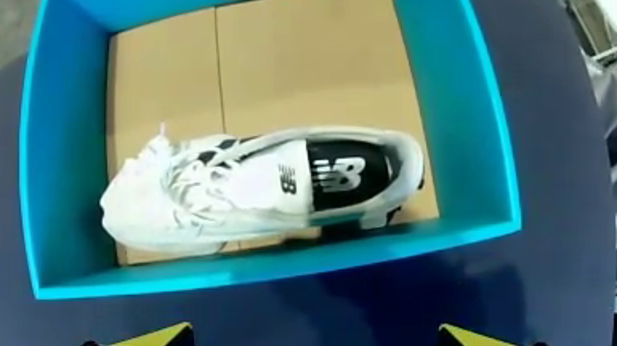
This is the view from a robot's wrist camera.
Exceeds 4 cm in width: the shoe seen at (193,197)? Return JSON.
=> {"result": true}
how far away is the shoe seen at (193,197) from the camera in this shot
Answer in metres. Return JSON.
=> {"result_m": 0.246}
